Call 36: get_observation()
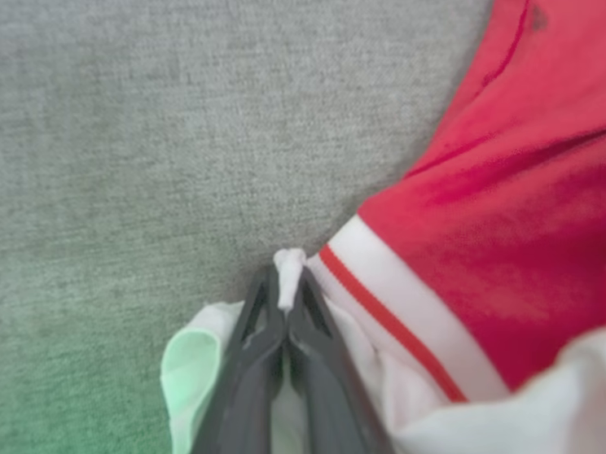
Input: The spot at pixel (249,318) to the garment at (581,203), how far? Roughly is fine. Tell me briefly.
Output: Straight line: 0.09 metres.
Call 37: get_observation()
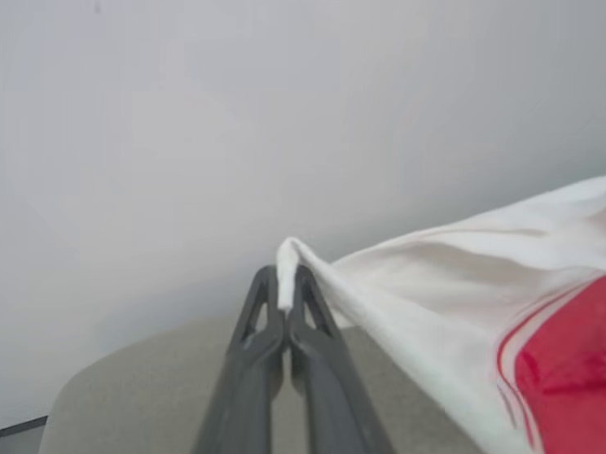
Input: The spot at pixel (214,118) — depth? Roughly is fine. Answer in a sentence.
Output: It's about 0.44 metres away.
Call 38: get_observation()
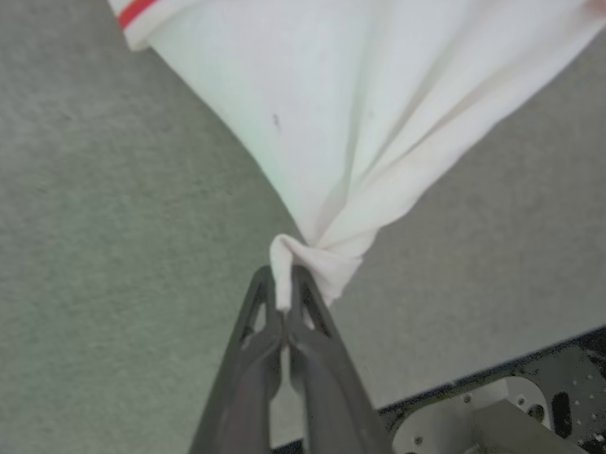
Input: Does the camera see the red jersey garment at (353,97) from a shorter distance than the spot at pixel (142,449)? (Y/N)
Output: Y
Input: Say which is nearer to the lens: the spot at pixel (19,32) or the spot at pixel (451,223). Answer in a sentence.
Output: It's the spot at pixel (19,32).
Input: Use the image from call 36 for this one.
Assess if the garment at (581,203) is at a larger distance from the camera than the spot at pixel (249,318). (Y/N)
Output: Y
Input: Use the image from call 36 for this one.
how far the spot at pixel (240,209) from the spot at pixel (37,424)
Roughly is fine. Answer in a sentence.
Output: I get 0.06 metres.
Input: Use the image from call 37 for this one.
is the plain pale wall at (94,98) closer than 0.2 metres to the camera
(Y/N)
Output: N
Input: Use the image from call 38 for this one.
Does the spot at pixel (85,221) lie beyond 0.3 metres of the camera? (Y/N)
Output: N
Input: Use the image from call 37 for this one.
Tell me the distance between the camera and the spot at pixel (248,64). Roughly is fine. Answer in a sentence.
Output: The spot at pixel (248,64) sits about 0.41 metres away.
